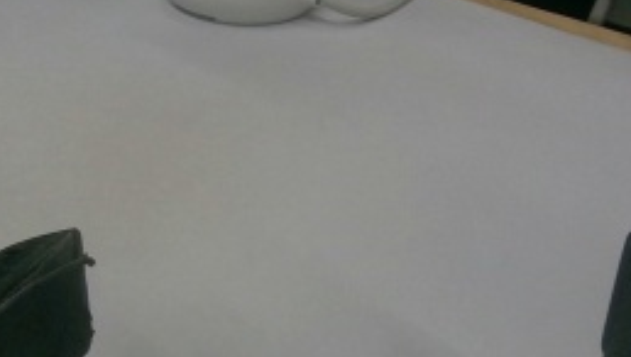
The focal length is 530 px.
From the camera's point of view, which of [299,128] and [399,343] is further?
[299,128]

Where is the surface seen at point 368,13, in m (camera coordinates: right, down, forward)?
(0.038, -0.119, 0.399)

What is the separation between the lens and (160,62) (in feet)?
1.048

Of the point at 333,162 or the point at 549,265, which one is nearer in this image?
the point at 549,265

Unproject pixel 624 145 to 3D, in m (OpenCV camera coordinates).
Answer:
(0.165, -0.017, 0.294)

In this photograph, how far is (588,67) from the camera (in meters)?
0.373

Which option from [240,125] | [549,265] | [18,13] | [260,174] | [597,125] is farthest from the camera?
[18,13]

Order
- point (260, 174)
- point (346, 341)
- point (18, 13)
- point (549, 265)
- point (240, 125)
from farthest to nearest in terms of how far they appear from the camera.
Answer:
point (18, 13) → point (240, 125) → point (260, 174) → point (549, 265) → point (346, 341)

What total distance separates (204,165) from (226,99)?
0.202ft

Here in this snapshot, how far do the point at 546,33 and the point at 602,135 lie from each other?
0.146 m

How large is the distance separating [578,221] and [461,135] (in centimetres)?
7.5

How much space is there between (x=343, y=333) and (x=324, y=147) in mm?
111

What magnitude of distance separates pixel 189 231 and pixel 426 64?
211mm

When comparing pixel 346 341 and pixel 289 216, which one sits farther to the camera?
pixel 289 216

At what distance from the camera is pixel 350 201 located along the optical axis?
0.762 ft

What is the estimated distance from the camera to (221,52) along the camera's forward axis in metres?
0.337

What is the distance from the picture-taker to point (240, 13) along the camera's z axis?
0.363 m

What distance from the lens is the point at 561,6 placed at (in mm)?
1655

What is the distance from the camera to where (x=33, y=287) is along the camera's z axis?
0.068m

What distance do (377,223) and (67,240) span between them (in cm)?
15.6

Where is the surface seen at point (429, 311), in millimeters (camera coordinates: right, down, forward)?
(40, 47, 187)

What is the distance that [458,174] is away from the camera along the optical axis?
0.257 meters

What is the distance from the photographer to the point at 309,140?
26.8 cm
